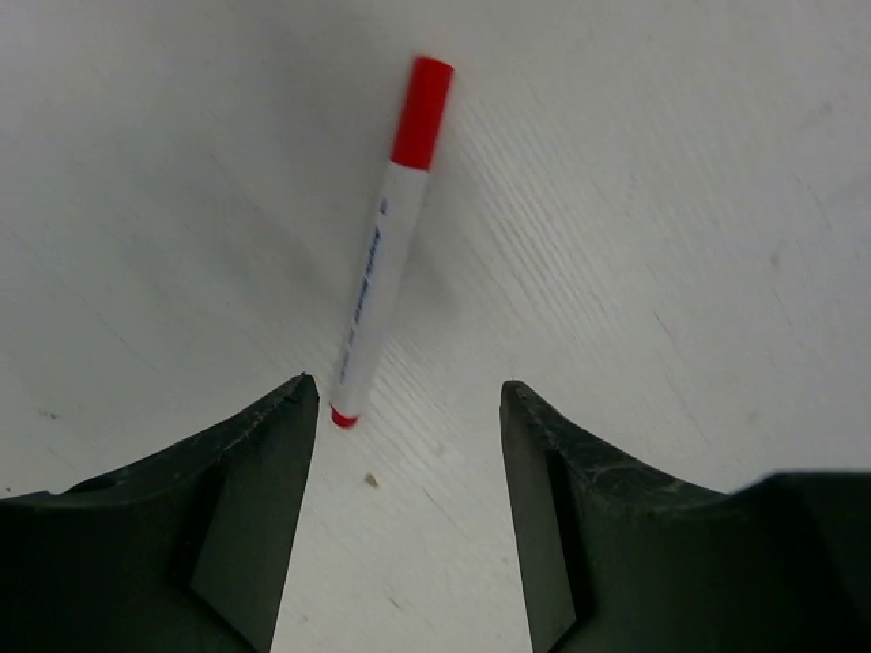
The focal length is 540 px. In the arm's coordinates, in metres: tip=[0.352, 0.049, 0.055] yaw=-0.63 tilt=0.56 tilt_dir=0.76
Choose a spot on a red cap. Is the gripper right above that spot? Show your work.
Red cap: pixel (430, 75)
Spot straight below the gripper: (398, 339)
Offset right in the image ≈ 0.011 m
Offset up in the image ≈ 0.083 m
Image right, in the arm's axes = (cos(yaw), sin(yaw)) = (cos(-0.63), sin(-0.63)) = (0.808, -0.589)
Image up, in the arm's axes = (-sin(yaw), cos(yaw)) = (0.589, 0.808)
Move = offset right × image right + offset up × image up = 0.011 × (0.808, -0.589) + 0.083 × (0.589, 0.808) = (0.058, 0.061) m
New position = tip + move = (0.352, 0.049) + (0.058, 0.061) = (0.410, 0.110) m
Length of the move = √(0.058² + 0.061²) = 0.084 m
Lined up (within 0.02 m)? 0.084 ≥ 0.02, so no
